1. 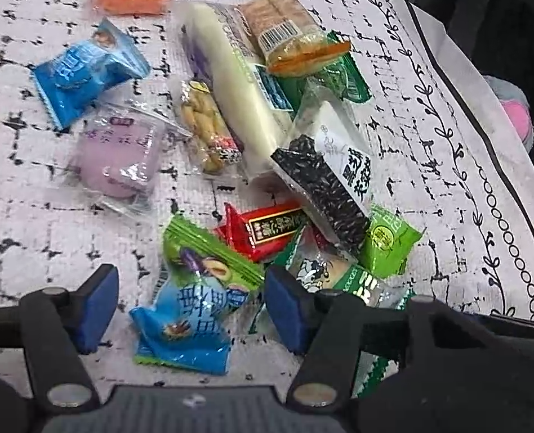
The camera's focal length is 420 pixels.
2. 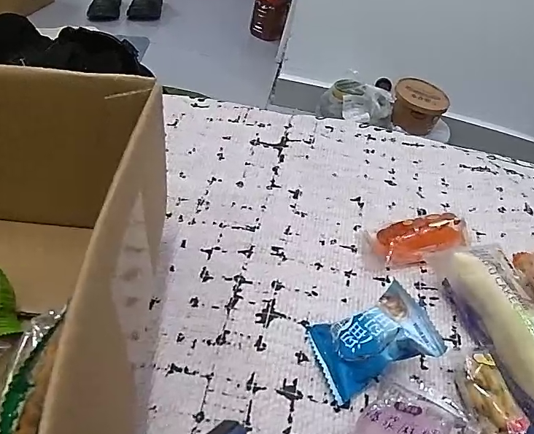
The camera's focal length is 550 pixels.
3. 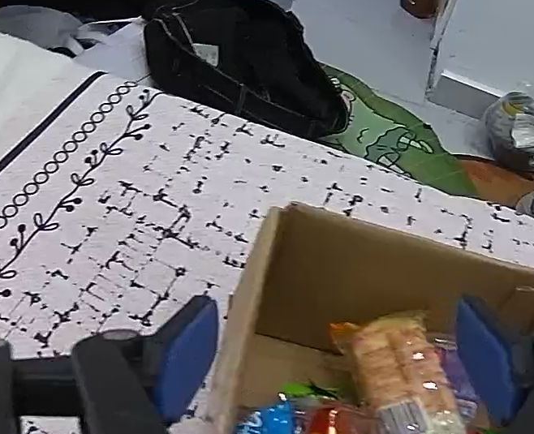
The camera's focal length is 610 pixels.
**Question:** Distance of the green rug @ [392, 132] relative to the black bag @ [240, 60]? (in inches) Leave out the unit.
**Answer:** 16.2

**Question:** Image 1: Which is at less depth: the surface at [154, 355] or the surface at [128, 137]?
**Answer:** surface at [154, 355]

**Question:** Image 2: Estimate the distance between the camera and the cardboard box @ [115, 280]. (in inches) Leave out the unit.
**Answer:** 7.4

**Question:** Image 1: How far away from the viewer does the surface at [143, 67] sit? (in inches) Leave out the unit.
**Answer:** 7.7

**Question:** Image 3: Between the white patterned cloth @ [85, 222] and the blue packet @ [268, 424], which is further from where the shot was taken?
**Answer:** white patterned cloth

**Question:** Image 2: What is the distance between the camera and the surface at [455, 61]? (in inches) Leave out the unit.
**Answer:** 51.3

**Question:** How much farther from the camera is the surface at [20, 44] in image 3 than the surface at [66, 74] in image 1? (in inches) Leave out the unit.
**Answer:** 11.4

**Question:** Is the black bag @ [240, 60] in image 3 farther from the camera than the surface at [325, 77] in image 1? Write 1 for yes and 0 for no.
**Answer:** 1

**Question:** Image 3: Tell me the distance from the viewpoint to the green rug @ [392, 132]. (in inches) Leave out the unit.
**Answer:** 49.6

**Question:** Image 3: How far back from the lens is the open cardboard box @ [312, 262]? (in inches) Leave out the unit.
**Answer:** 11.2

